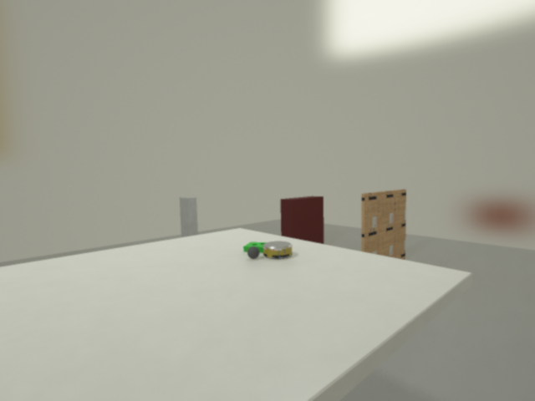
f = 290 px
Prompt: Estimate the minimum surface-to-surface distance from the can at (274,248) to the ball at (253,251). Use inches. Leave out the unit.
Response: 0.6

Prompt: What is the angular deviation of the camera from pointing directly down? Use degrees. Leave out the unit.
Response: 86

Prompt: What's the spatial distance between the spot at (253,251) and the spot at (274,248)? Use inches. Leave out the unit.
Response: 2.3

